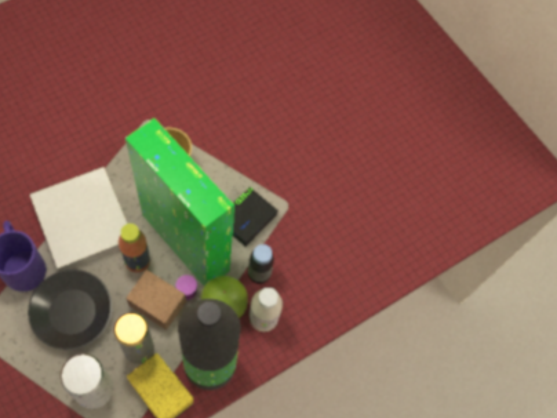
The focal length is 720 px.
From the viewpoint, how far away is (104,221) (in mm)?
1270

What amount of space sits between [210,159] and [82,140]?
0.822ft

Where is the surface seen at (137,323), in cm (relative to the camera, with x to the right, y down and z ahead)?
(-21.8, 17.6, 109.2)

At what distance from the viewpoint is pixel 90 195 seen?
128.9 centimetres

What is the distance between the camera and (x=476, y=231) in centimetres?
135.8

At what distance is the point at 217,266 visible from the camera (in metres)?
1.200

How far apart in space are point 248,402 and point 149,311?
32.75 inches

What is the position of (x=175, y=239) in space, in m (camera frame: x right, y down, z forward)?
(-0.174, 0.051, 1.207)

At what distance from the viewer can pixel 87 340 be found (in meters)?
1.189

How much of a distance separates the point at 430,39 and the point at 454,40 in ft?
0.158

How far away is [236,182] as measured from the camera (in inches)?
53.34

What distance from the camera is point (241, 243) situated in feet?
4.261

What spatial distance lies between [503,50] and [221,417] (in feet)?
3.767

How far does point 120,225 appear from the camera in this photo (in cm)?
126.9

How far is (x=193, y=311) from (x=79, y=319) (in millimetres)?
337

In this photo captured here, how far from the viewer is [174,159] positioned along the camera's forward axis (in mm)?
1045

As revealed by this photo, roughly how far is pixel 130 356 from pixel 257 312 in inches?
8.59

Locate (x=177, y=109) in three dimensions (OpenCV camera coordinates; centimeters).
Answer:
(-20.0, -19.5, 141.3)
